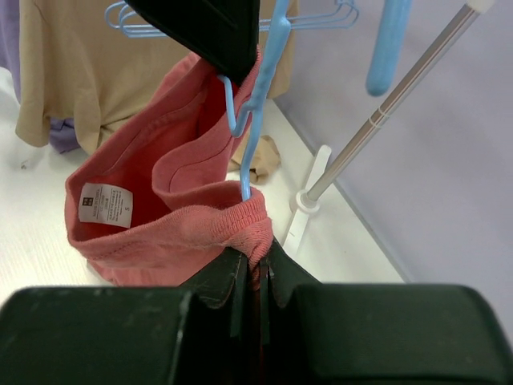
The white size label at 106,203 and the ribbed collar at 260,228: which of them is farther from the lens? The white size label
